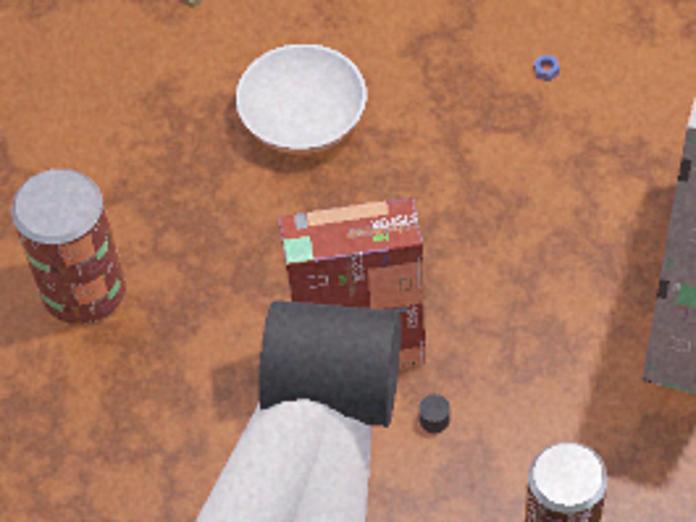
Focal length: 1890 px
Query: Which is at a greater distance from the camera, the can at (563, 512) or the bowl at (300, 98)?
Result: The bowl
Query: Which is at a greater distance from the camera, the surface at (263, 121) or the surface at (376, 384)?
Result: The surface at (263, 121)
Query: Which is at a greater distance from the camera, the surface at (371, 261) or the surface at (30, 77)?
Result: The surface at (30, 77)
